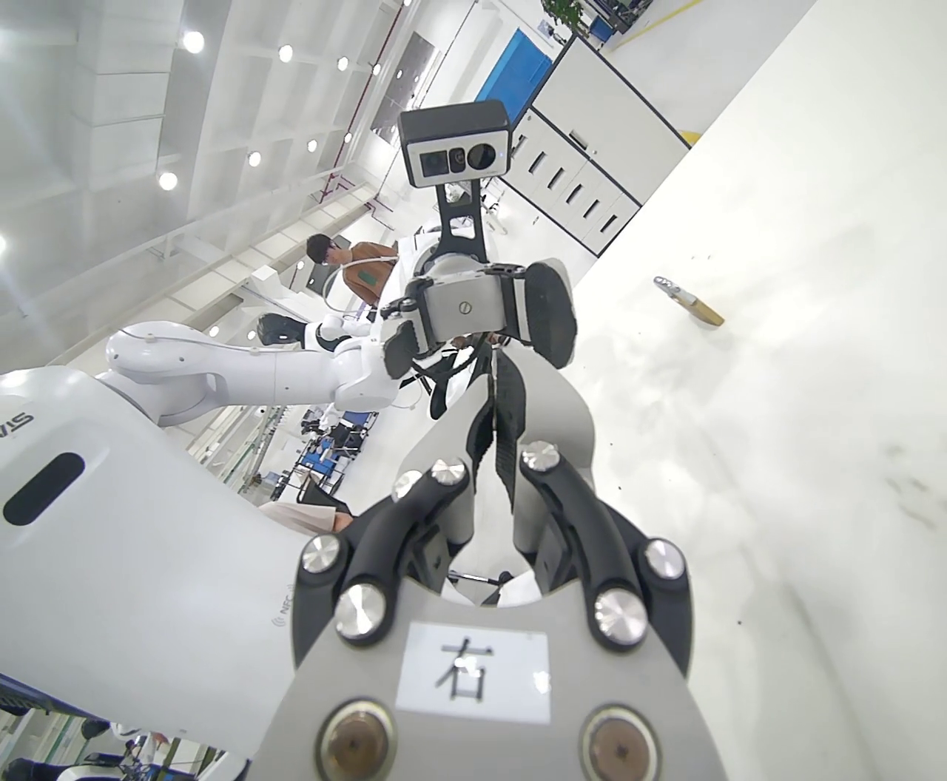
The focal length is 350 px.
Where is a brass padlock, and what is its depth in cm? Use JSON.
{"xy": [691, 302], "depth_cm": 29.8}
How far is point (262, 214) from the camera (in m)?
4.962
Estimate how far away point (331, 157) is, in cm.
571.7
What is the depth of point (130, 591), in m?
0.262
